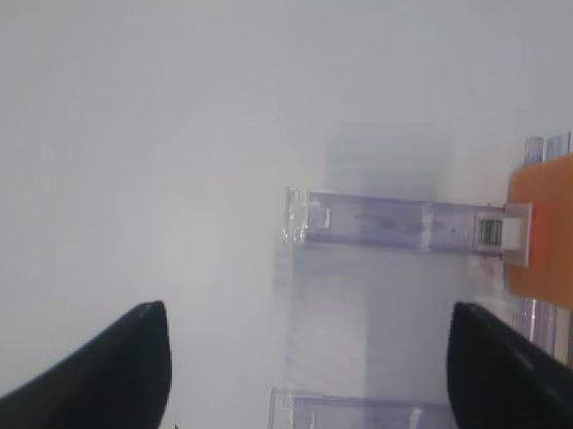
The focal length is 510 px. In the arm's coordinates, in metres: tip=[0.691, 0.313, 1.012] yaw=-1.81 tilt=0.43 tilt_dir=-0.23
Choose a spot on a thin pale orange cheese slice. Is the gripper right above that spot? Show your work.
Thin pale orange cheese slice: pixel (556, 186)
Going straight down, the gripper lands at: (305, 262)
Error right in the picture ≈ 0.139 m
Error up in the picture ≈ 0.046 m
Picture right, in the arm's axes = (cos(yaw), sin(yaw)) = (cos(-1.81), sin(-1.81)) = (-0.237, -0.972)
Picture up, in the arm's axes = (-sin(yaw), cos(yaw)) = (0.972, -0.237)
Move = error right × picture right + error up × picture up = 0.139 × (-0.237, -0.972) + 0.046 × (0.972, -0.237) = (0.012, -0.146) m
New position = tip + move = (0.691, 0.313) + (0.012, -0.146) = (0.703, 0.167) m
Length of the move = √(0.012² + (-0.146)²) = 0.146 m
Lined up (within 0.02 m)? 0.146 ≥ 0.02, so no
